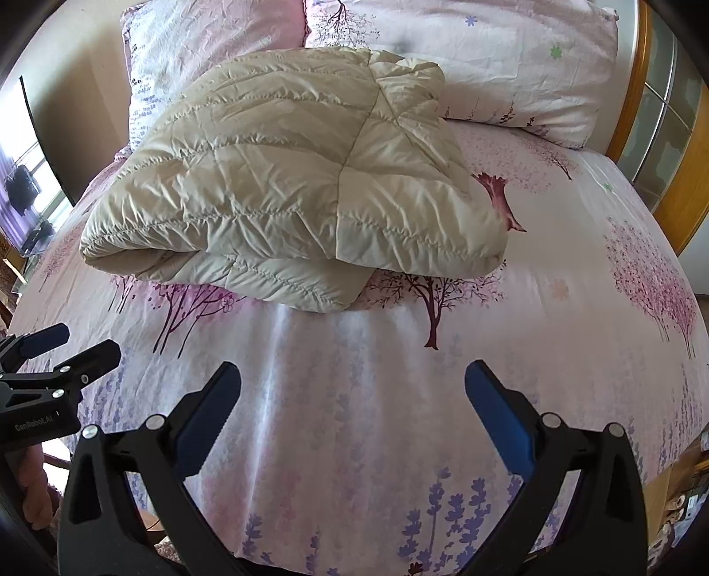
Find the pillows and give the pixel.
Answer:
[488, 58]

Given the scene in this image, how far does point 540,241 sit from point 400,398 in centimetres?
18.6

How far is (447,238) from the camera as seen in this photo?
0.115 meters

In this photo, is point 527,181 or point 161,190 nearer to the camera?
point 161,190

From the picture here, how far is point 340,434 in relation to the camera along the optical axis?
0.128 m

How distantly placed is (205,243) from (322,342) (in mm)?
86

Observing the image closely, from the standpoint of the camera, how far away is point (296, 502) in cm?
10.6

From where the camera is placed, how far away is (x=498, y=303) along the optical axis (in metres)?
0.167

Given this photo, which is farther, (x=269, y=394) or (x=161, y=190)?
(x=269, y=394)

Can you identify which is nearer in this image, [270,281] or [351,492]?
[351,492]

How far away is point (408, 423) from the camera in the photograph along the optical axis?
0.129 meters

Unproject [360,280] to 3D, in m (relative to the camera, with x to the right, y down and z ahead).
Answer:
(0.005, -0.007, 0.159)

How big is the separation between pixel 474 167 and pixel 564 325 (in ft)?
0.657

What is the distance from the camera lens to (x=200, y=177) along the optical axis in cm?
11.0

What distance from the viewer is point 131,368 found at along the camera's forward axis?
15.1 centimetres

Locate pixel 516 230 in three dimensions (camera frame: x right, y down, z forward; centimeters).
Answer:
(14.5, -5.4, 20.5)

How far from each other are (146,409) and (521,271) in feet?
0.957

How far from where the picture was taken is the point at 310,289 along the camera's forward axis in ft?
0.501
